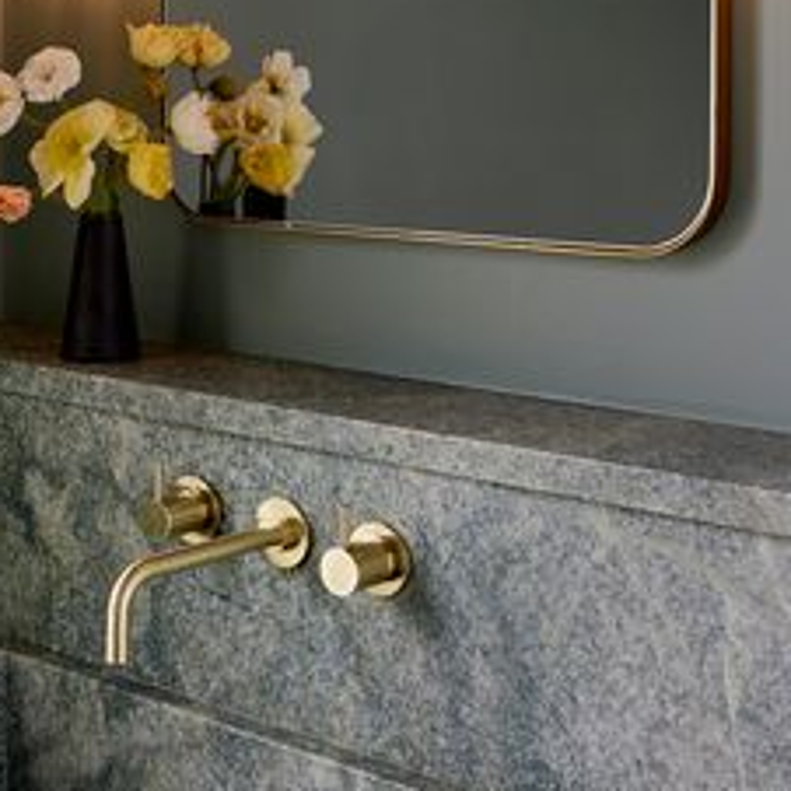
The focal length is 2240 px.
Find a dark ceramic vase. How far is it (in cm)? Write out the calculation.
Pixel: (99, 295)
Opposite edges: (99, 215), (99, 358)
Size in pixels = 358 - 215 = 143 px
Real size ~ 13.6 cm
Depth = focal length * real size / size in pixels = 2240 * 13.6 / 143 = 213.0 cm
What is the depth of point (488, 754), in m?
1.757
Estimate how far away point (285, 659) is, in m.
1.893
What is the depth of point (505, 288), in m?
1.964
